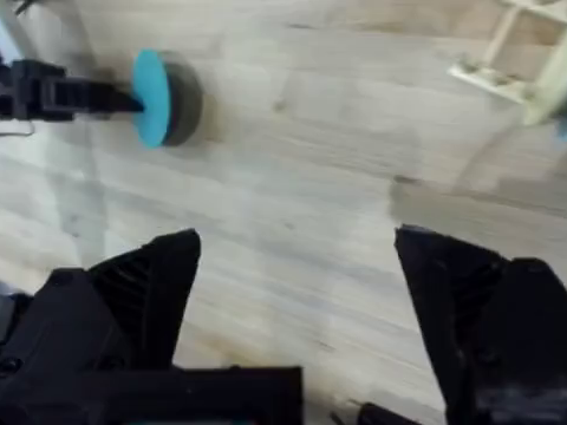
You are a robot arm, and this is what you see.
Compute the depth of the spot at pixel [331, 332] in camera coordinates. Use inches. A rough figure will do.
19 inches or so.
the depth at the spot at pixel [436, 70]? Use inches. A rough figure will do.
Looks like 15 inches.
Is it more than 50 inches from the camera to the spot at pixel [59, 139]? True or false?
False
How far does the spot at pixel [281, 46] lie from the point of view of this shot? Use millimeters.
453 millimeters or so.
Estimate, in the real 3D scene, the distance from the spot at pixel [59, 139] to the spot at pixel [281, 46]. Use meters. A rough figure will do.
About 0.37 meters apart.
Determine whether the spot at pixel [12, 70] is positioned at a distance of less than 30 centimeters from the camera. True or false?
False
